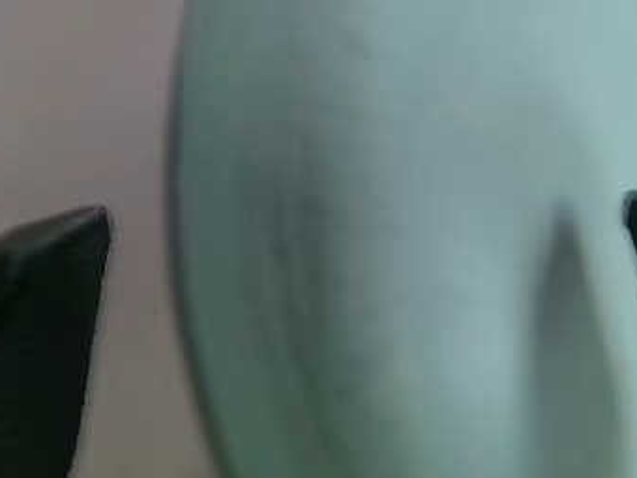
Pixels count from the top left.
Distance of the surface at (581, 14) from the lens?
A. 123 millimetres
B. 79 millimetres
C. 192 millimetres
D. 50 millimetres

A. 123 millimetres

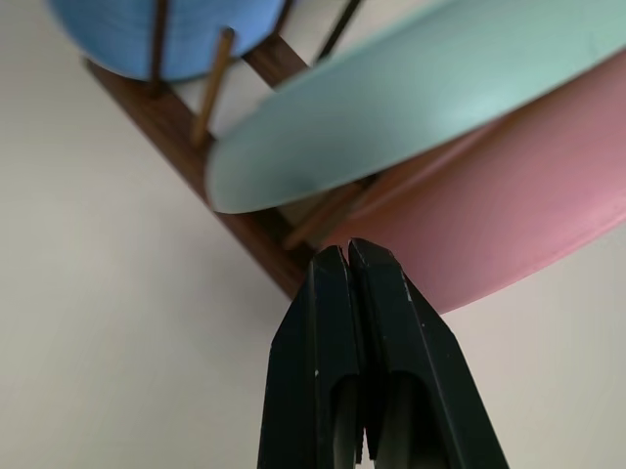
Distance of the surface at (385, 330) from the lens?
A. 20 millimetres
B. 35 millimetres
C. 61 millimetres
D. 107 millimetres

C. 61 millimetres

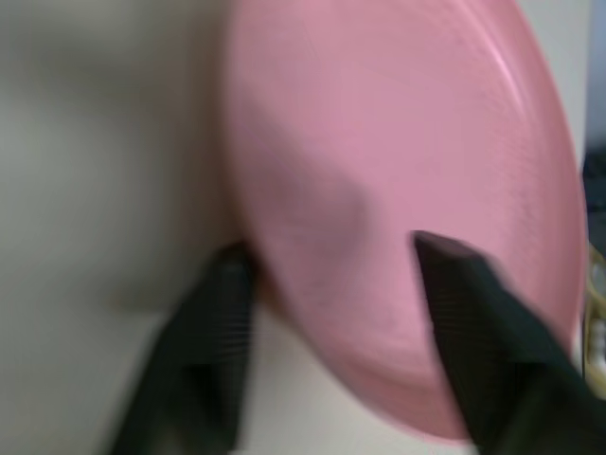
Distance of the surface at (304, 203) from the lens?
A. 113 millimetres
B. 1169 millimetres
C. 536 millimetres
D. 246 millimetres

A. 113 millimetres

